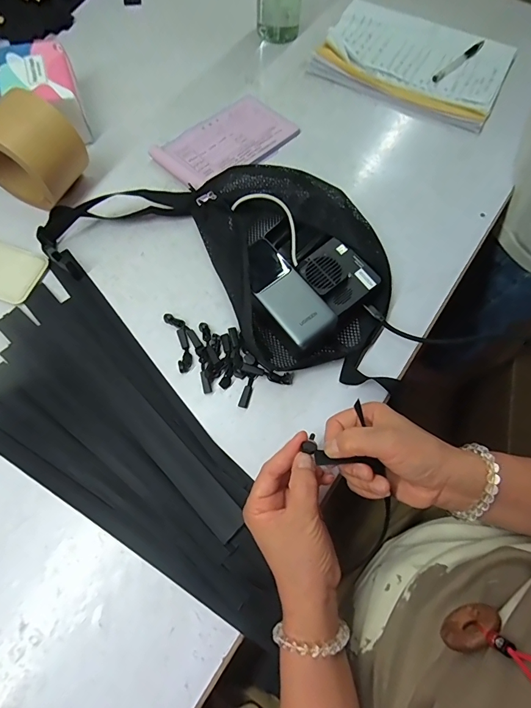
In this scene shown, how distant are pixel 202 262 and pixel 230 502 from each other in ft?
0.904

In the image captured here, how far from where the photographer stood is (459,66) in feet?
1.956

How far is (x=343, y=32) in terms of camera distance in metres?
0.610

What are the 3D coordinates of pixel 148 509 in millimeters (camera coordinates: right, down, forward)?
(-109, 144, 346)

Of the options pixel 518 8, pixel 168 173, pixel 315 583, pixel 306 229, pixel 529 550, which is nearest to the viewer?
pixel 315 583

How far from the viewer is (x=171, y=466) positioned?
0.361 metres

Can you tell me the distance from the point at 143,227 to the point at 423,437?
40.2cm

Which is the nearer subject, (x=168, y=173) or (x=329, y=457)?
(x=329, y=457)

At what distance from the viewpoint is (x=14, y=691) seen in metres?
0.297

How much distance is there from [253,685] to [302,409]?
288mm

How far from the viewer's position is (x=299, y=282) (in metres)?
0.398

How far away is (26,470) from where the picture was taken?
364 millimetres

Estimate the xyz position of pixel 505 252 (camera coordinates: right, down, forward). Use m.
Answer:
(0.361, -0.153, 0.563)

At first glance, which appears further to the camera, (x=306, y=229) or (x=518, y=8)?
(x=518, y=8)

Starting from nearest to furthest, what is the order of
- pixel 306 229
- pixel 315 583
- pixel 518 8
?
1. pixel 315 583
2. pixel 306 229
3. pixel 518 8

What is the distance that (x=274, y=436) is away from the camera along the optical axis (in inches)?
15.13

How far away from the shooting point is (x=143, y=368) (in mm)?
406

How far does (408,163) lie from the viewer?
53.7cm

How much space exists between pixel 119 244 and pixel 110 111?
0.244 metres

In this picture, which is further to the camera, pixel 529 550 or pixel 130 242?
pixel 130 242

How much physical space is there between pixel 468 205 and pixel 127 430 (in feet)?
1.707

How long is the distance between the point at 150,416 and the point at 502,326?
0.686m

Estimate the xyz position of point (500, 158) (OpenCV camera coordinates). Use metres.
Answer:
(0.332, -0.276, 0.528)
